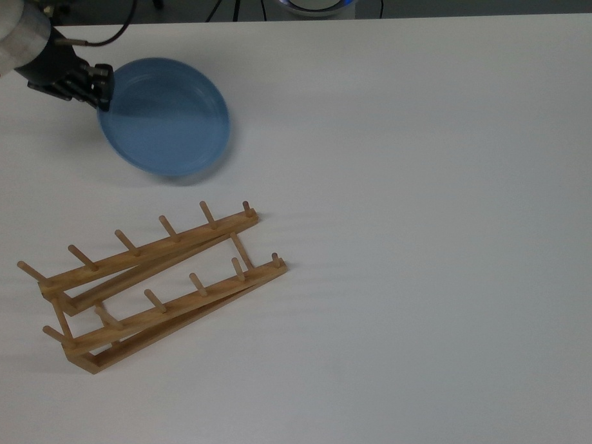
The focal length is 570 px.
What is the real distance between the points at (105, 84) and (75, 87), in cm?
4.5
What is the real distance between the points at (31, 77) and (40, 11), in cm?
8.7
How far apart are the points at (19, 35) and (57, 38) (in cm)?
6.5
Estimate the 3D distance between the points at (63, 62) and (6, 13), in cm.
10.2
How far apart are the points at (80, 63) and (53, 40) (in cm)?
4.7
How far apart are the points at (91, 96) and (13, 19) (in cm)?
18.6
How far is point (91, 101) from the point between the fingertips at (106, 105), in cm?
3.1
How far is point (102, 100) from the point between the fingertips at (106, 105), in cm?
3.4
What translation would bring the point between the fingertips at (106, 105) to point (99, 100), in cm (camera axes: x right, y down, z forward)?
0.9, 0.2, -4.4
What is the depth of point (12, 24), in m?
0.656
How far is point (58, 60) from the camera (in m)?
0.736
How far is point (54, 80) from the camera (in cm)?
75.2
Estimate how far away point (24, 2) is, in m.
0.667
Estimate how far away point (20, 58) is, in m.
0.690
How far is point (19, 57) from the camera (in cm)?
68.8
